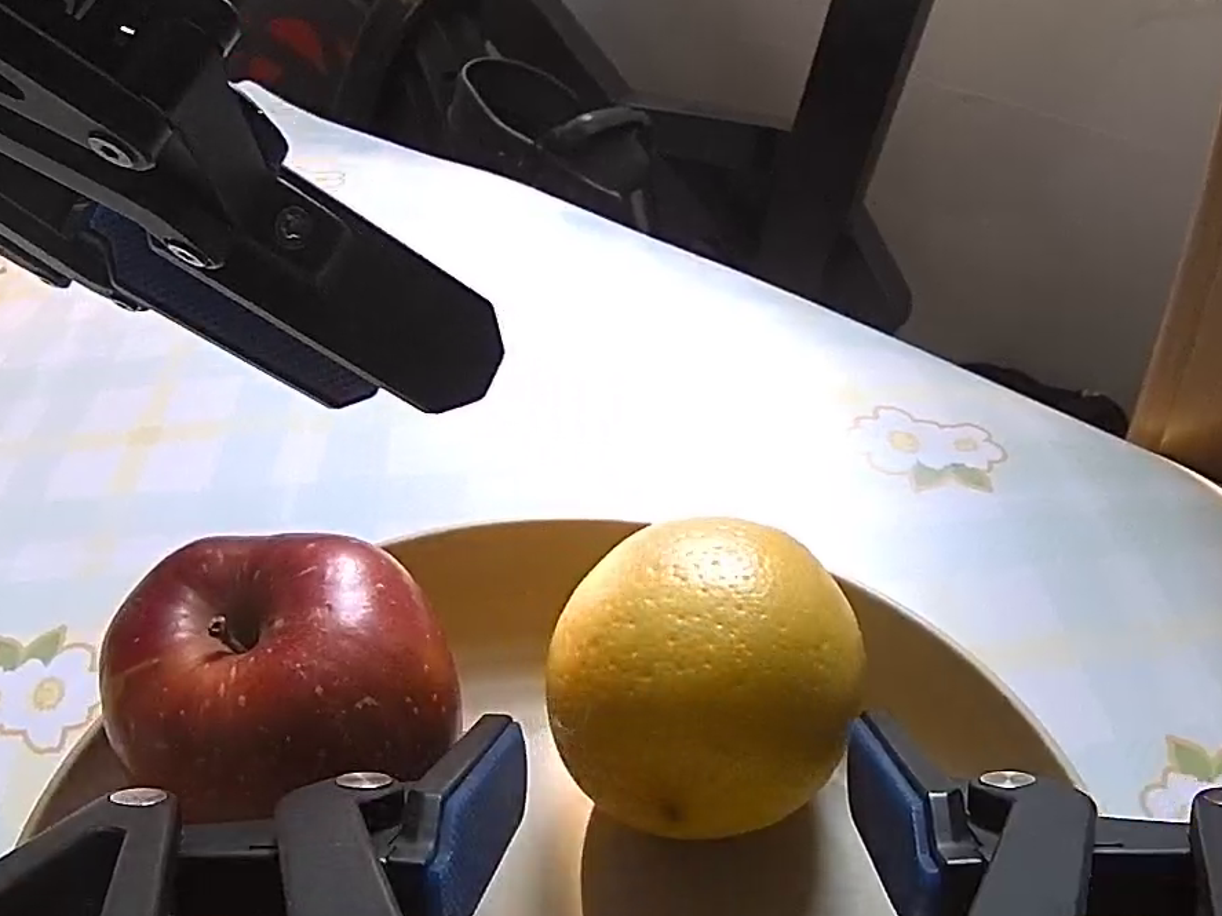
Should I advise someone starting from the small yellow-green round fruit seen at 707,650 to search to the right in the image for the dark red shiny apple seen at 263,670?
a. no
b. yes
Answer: a
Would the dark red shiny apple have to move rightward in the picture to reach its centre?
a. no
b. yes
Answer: b
